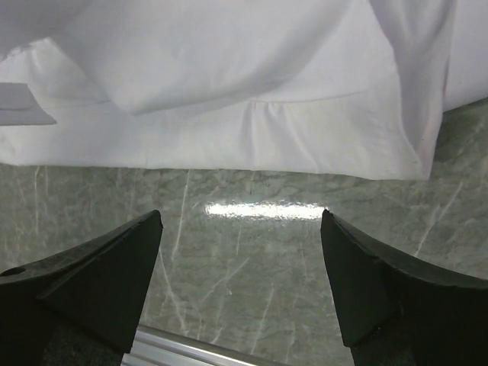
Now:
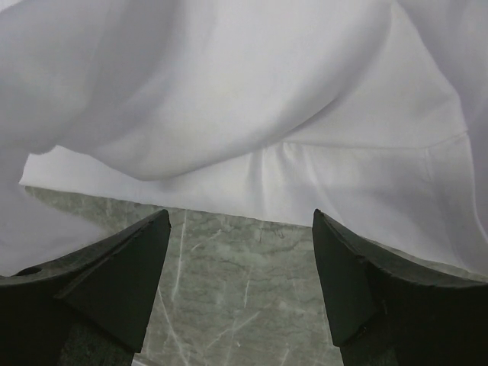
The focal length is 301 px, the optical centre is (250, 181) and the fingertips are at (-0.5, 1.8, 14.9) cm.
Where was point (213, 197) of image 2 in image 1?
[213, 156]
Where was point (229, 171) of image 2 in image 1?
[226, 130]
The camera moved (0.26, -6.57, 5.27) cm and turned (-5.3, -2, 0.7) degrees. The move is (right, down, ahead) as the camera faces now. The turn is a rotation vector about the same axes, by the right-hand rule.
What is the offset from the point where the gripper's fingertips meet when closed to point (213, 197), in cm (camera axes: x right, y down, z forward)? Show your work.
Same point in image 1: (213, 156)
Lens distortion: small
Without the rotation = (213, 156) rotated by (5.3, 2, -0.7) degrees = (223, 128)
Disparity in y = 128 - 197 = -69 px
Pixels from centre = 128 - 181 = -53 px
Depth = (focal length * move down - pixels from centre * move ahead) / disparity = (301 * (-6.57) - (-53) * 5.27) / (-69) = (-1977.57 - (-279.31)) / (-69) = -1698.26 / (-69) = 24.6 cm
Right of the camera = (x - centre x) * depth / focal length = (213 - 250) * 24.6 / 301 = -3.0 cm
Down from the camera = (y - centre y) * depth / focal length = (197 - 181) * 24.6 / 301 = 1.3 cm
Offset = (right, down, depth) - fingertips = (-3.0, 1.3, 24.6) - (-0.5, 1.8, 14.9) = (-2.5, -0.5, 9.7) cm
Would the fingertips close on that exact spot? no
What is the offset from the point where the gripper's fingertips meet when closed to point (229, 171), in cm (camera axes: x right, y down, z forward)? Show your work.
Same point in image 1: (226, 130)
Lens distortion: small
Without the rotation = (226, 130) rotated by (5.3, 2, -0.7) degrees = (235, 101)
Disparity in y = 101 - 171 = -70 px
Pixels from centre = 101 - 181 = -80 px
Depth = (focal length * move down - pixels from centre * move ahead) / disparity = (301 * (-6.57) - (-80) * 5.27) / (-70) = (-1977.57 - (-421.6)) / (-70) = -1555.97 / (-70) = 22.2 cm
Right of the camera = (x - centre x) * depth / focal length = (229 - 250) * 22.2 / 301 = -1.5 cm
Down from the camera = (y - centre y) * depth / focal length = (171 - 181) * 22.2 / 301 = -0.7 cm
Offset = (right, down, depth) - fingertips = (-1.5, -0.7, 22.2) - (-0.5, 1.8, 14.9) = (-1.0, -2.5, 7.3) cm
Would the fingertips close on that exact spot? no
